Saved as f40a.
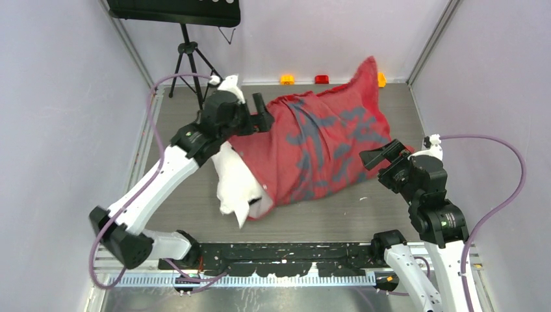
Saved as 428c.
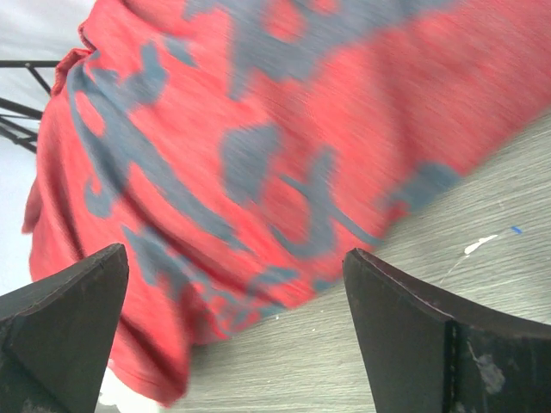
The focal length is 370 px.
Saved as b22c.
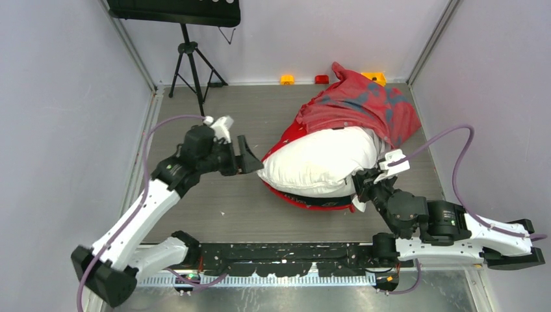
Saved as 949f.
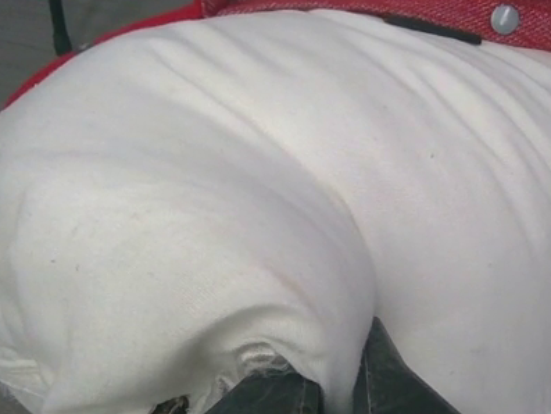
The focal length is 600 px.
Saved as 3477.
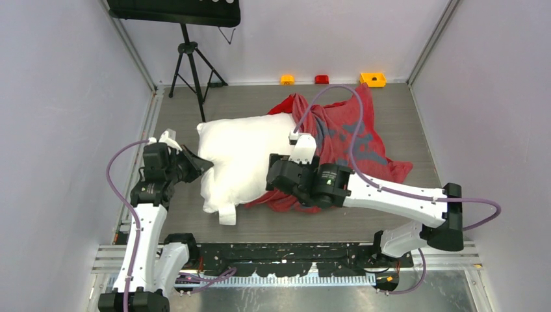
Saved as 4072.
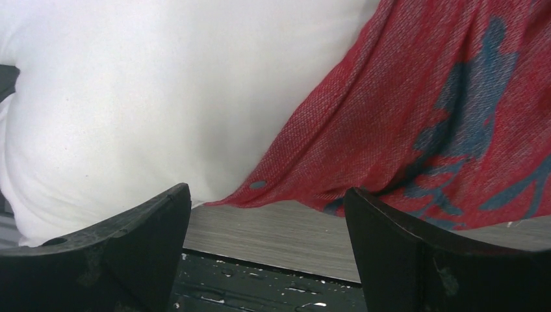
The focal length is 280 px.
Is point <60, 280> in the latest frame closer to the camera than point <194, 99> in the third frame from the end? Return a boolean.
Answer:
True
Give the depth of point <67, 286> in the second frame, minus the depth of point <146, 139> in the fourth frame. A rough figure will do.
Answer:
-6 cm
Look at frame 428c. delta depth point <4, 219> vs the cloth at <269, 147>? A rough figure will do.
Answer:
Around 54 cm
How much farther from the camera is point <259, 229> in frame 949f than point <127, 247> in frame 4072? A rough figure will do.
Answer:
4 cm
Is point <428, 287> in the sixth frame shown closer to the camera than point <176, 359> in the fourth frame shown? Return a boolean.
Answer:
True
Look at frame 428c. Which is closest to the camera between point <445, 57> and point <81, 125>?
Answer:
Point <445, 57>
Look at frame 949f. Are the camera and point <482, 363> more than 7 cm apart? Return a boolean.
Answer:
True
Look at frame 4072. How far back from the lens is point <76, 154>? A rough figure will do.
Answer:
Around 19 cm
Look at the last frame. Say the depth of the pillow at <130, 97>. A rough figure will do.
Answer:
Around 18 cm
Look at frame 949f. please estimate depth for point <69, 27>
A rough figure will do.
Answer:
Around 75 cm
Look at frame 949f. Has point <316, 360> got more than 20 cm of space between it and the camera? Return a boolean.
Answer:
False
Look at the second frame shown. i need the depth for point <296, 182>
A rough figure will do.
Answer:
Around 29 cm
